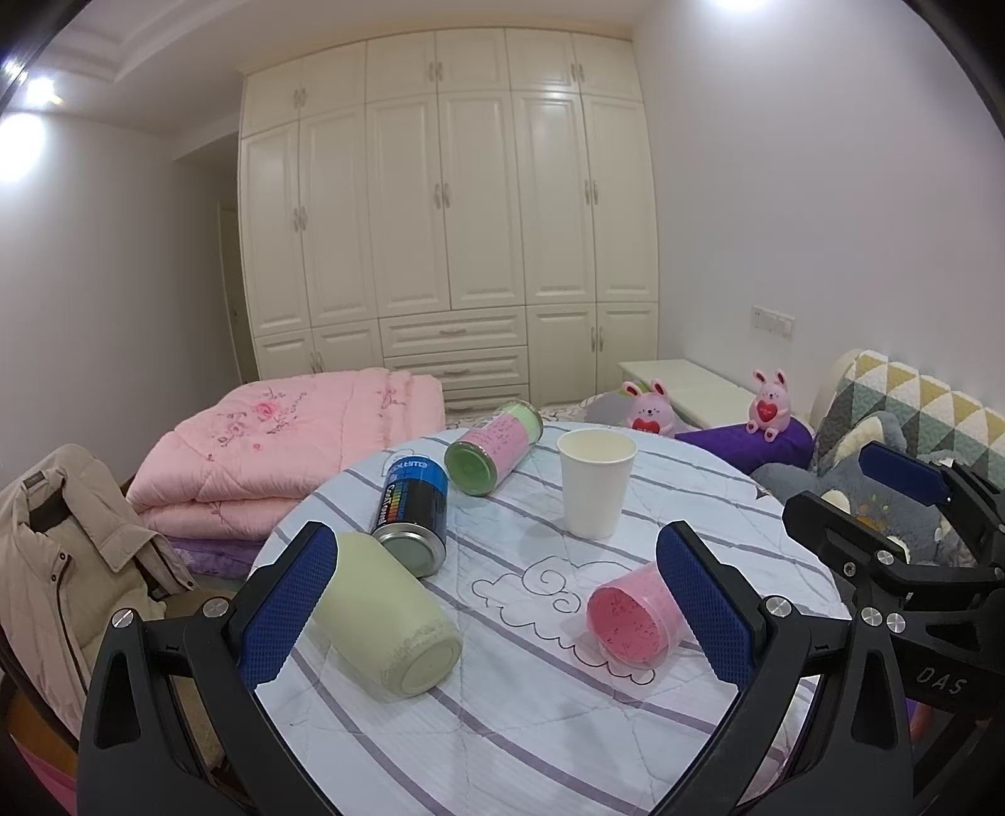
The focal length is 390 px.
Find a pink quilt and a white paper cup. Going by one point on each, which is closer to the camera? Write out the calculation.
Pink quilt: at (235, 466), depth ≈ 79.7 cm
White paper cup: at (591, 483), depth ≈ 31.2 cm
Depths: 31.2 < 79.7
Answer: white paper cup
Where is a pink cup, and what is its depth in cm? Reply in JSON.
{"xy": [633, 616], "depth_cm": 20.1}
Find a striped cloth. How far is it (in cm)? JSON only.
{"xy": [535, 724], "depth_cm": 17.4}
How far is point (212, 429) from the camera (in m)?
0.94
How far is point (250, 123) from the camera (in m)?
1.45
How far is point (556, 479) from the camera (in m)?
0.44
